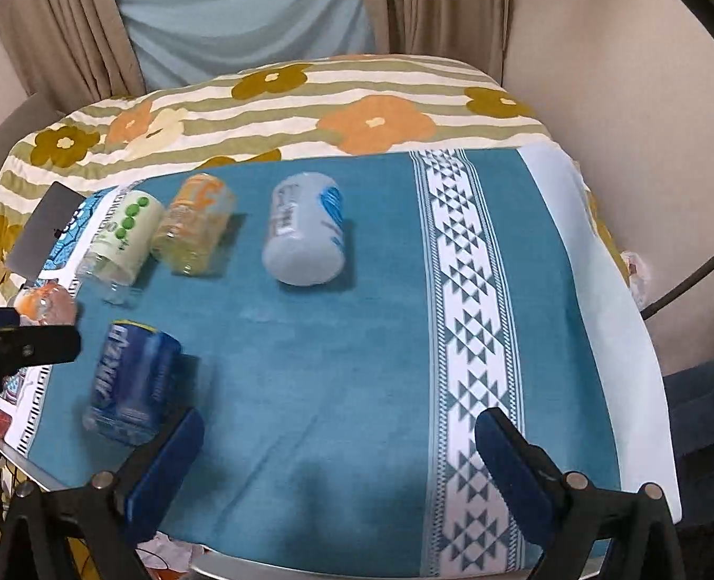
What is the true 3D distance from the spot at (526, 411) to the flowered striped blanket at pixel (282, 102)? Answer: 941 millimeters.
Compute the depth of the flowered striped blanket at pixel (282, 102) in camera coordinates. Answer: 811 millimeters.
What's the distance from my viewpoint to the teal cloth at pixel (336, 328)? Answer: 246 millimeters.
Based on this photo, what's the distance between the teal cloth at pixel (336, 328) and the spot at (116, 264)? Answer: 213 millimeters.
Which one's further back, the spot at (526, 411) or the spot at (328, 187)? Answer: The spot at (328, 187).
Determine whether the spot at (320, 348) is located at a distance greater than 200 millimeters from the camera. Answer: Yes.
